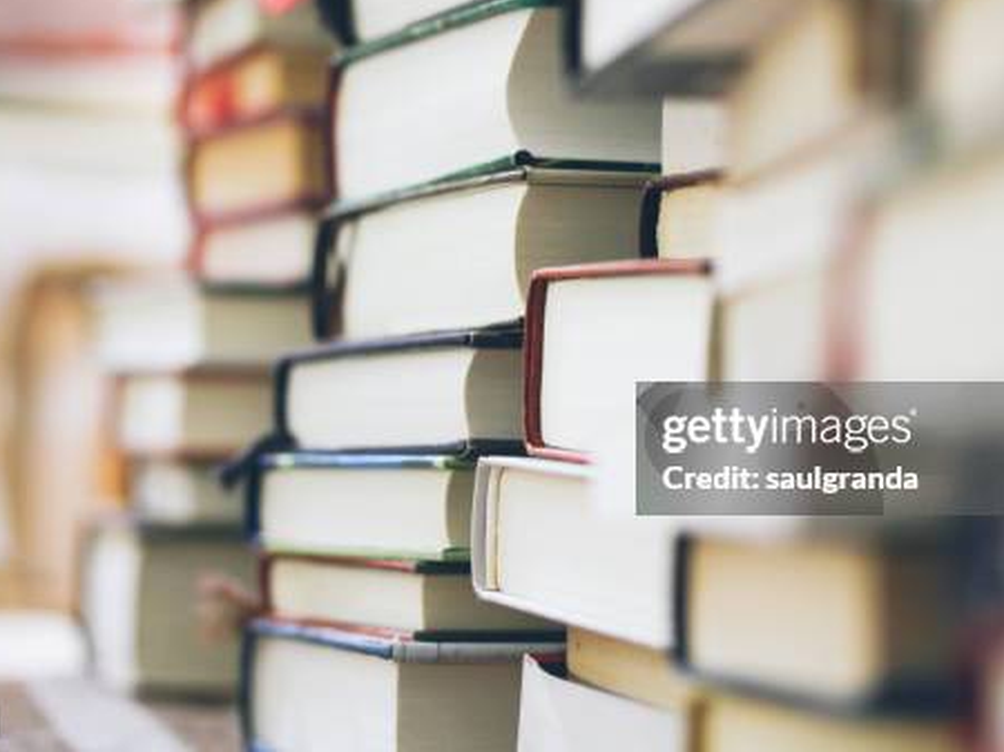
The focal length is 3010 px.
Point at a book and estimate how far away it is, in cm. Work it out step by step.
Location: (467, 248)
Endpoints: (315, 293), (639, 197)
Apparent span = √((639 − 315)² + (293 − 197)²) = 338 px
Actual span ≈ 12.0 cm
Depth = focal length × actual span / apparent span = 3010 × 12.0 / 338 = 106.9 cm
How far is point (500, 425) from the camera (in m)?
1.056
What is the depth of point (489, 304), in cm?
105.6
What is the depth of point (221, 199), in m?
1.439
